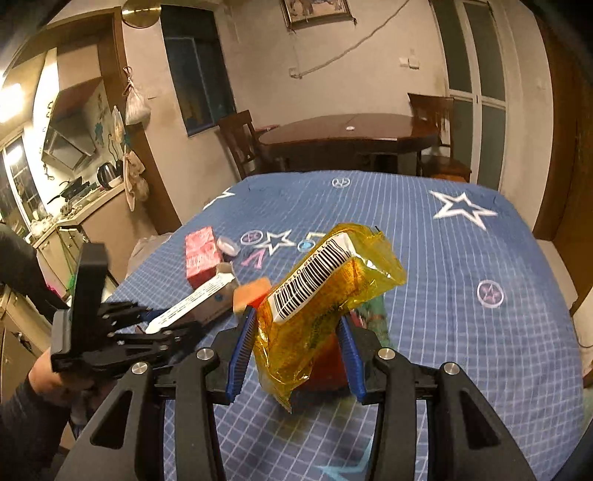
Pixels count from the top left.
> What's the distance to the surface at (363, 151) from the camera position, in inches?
Approximately 34.9in.
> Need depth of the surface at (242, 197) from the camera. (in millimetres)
Roughly 568mm from the viewpoint.
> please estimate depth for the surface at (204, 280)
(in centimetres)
It's 30.1cm away.
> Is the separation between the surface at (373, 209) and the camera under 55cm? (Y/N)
Y
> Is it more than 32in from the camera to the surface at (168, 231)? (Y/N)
Y
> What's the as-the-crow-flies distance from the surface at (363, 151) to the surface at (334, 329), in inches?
The distance is about 37.4in.
